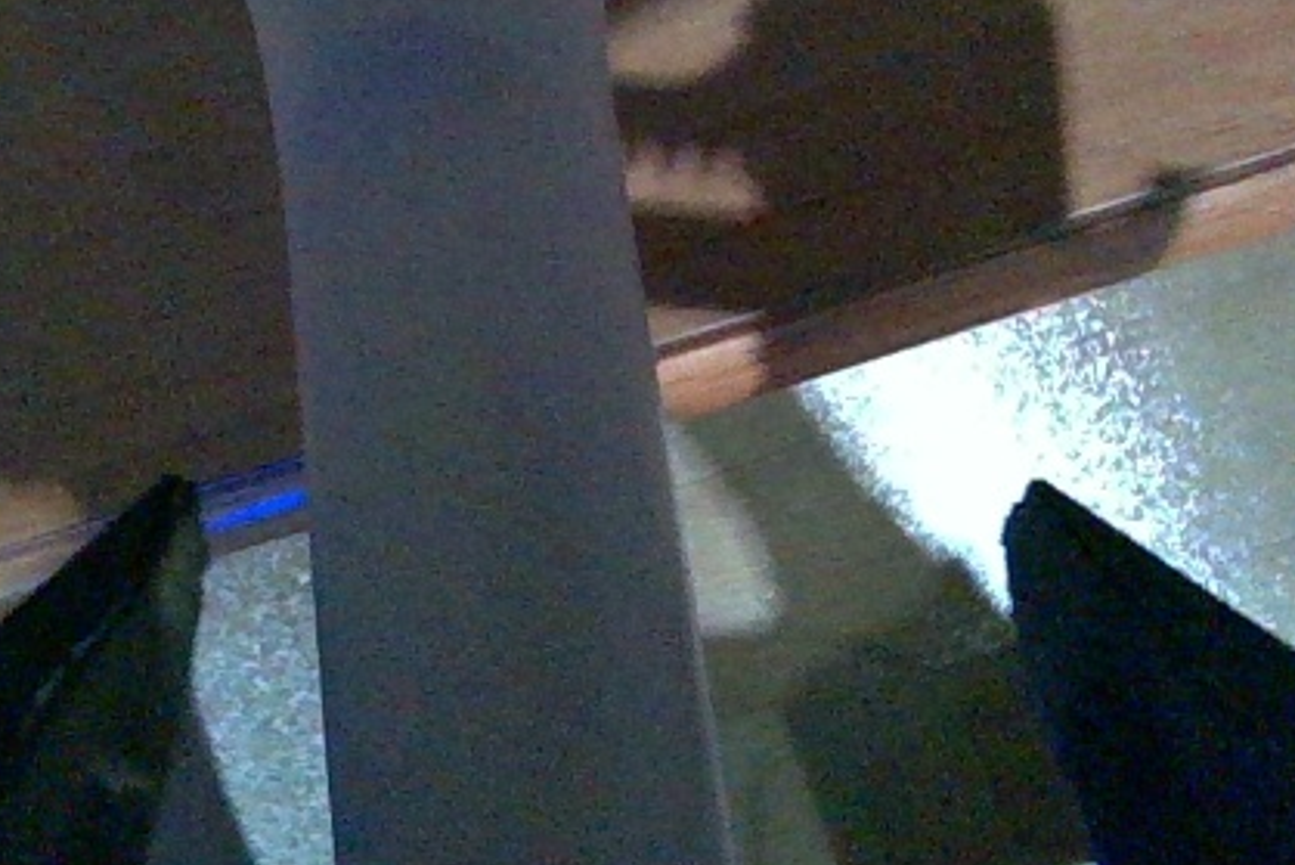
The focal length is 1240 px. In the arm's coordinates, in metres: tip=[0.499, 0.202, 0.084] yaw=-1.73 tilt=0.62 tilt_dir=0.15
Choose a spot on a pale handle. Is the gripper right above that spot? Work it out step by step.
Pale handle: at (469, 271)
Going straight down, the gripper lands at: (592, 527)
Offset right in the picture ~ -0.006 m
Offset up in the picture ~ 0.020 m
Picture right, in the arm's axes = (cos(yaw), sin(yaw)) = (cos(-1.73), sin(-1.73)) = (-0.159, -0.987)
Picture up, in the arm's axes = (-sin(yaw), cos(yaw)) = (0.987, -0.159)
Move = offset right * picture right + offset up * picture up = -0.006 * (-0.159, -0.987) + 0.020 * (0.987, -0.159) = (0.021, 0.003) m
Goal = tip + move = (0.499, 0.202) + (0.021, 0.003) = (0.520, 0.205) m
Length of the move = sqrt(0.021**2 + 0.003**2) = 0.021 m
Lined up (within 0.02 m)? 0.021 >= 0.02, so no
